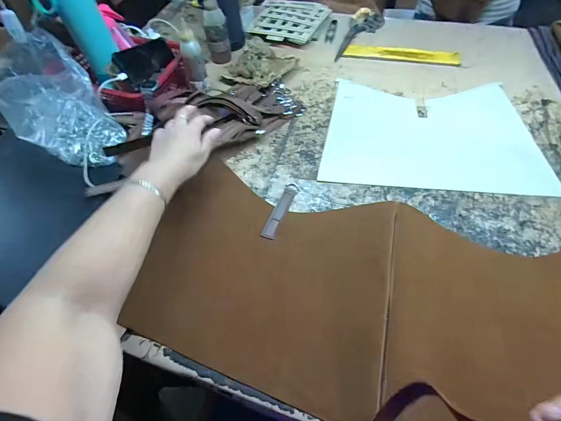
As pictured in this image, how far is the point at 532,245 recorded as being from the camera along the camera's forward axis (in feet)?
1.464

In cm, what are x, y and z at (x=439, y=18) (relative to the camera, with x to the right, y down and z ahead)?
(52.3, -63.2, 100.6)

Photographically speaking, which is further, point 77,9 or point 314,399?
point 77,9

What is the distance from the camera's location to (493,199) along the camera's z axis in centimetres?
49.3

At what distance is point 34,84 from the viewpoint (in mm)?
578

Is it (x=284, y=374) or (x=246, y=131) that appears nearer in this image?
(x=284, y=374)

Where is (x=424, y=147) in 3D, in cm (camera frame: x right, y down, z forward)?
(27.2, -11.8, 57.6)

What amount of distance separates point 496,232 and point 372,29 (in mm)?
636

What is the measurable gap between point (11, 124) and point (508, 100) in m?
0.992

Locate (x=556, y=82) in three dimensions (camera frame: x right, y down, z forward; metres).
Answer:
(0.581, -0.270, 0.645)

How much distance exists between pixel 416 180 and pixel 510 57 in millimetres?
446

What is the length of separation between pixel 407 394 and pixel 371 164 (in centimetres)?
36.9

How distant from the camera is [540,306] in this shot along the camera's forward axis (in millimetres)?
388

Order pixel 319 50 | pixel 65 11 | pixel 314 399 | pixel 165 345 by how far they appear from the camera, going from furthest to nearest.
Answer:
pixel 319 50
pixel 65 11
pixel 165 345
pixel 314 399

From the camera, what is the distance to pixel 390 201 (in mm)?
492

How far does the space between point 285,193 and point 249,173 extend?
0.274 feet

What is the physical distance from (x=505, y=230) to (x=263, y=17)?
2.542 feet

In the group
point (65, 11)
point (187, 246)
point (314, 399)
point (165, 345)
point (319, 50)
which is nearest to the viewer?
point (314, 399)

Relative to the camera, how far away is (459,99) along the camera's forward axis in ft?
2.068

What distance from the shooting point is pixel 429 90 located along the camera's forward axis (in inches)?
26.88

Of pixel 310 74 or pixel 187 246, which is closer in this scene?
pixel 187 246

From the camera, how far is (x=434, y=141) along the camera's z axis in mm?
582

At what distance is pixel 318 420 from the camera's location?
1.126 feet
